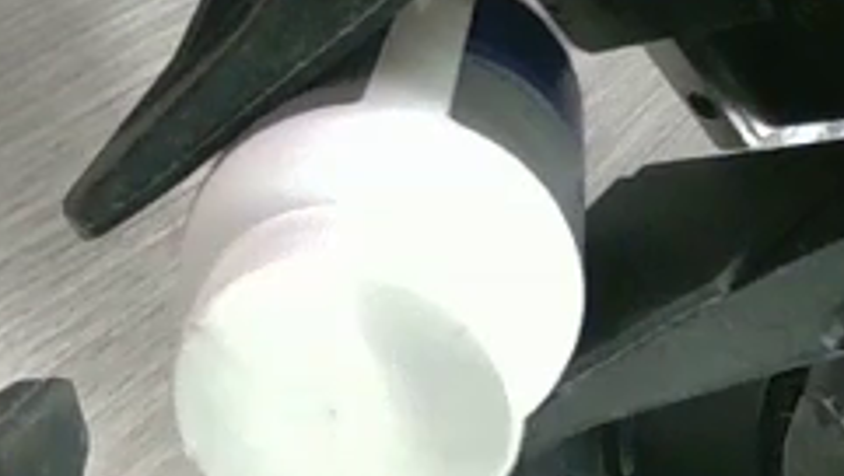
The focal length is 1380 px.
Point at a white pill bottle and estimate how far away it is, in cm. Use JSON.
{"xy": [383, 246], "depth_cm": 14.1}
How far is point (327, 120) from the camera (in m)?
0.158
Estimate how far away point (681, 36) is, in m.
0.197
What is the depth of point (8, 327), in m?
0.323
